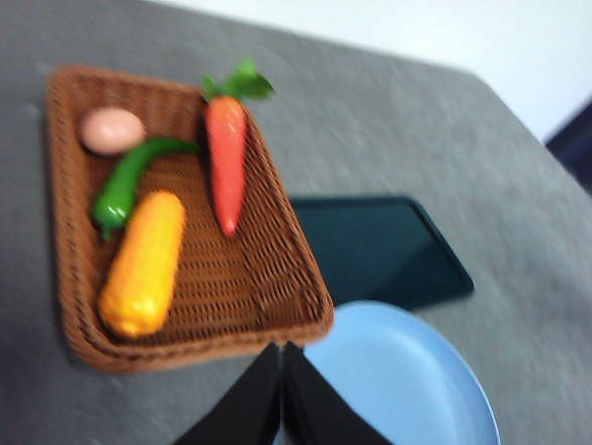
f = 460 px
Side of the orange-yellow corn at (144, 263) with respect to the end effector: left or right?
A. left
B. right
A
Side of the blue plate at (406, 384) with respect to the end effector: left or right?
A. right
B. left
A
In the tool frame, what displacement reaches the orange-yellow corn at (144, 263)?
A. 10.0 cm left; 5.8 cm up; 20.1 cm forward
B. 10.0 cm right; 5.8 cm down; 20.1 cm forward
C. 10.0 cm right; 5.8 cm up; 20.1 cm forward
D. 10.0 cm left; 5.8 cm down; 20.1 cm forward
D
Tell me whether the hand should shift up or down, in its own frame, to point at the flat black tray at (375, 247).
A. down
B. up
A
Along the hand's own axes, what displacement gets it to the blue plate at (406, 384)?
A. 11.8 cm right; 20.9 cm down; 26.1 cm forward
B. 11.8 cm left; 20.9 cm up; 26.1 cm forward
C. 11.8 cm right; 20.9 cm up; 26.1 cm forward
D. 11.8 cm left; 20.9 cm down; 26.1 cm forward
A
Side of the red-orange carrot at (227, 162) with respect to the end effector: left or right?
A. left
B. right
A
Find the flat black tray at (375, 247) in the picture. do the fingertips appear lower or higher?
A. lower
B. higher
A
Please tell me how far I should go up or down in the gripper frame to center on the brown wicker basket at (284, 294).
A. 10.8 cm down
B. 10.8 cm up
A
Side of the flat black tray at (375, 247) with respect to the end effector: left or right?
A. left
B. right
B
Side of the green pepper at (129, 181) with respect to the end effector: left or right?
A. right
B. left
B
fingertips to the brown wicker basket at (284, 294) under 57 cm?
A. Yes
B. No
A
